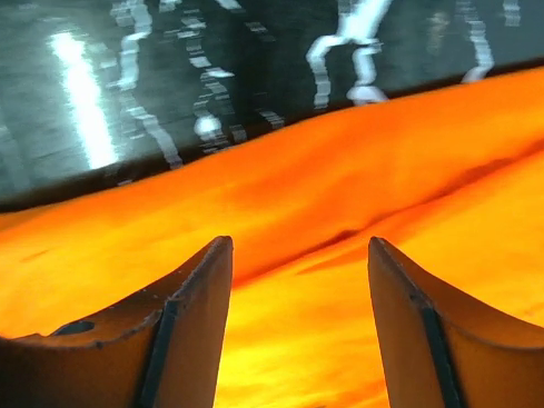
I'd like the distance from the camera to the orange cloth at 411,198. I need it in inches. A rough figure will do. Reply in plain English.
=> 7 in, roughly.
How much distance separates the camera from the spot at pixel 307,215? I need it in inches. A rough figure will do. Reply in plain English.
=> The depth is 7 in.
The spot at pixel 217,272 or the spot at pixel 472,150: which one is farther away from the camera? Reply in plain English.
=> The spot at pixel 472,150.
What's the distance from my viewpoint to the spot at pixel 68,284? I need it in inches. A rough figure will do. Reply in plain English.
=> I'd say 7 in.
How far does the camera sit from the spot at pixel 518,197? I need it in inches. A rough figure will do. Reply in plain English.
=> It's 7 in away.
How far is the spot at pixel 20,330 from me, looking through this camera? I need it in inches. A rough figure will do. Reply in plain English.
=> About 7 in from the camera.
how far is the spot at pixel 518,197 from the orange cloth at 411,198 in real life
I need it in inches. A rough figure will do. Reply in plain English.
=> Just about 2 in.
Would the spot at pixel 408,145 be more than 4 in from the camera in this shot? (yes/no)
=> Yes.
